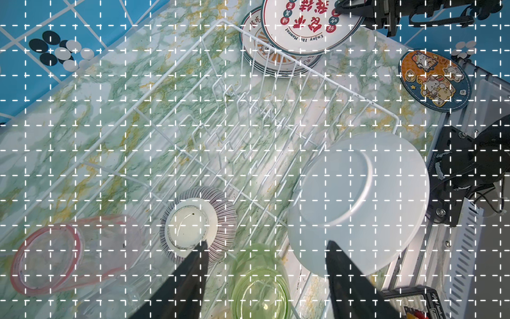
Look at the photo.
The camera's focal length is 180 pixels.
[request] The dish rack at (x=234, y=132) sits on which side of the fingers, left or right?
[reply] left
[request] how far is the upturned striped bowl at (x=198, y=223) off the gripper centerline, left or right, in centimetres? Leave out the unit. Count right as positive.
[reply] -8.5
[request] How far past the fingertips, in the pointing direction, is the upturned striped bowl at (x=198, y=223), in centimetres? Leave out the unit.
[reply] 10.5
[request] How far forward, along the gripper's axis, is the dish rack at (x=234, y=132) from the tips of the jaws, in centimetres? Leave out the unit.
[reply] 28.1
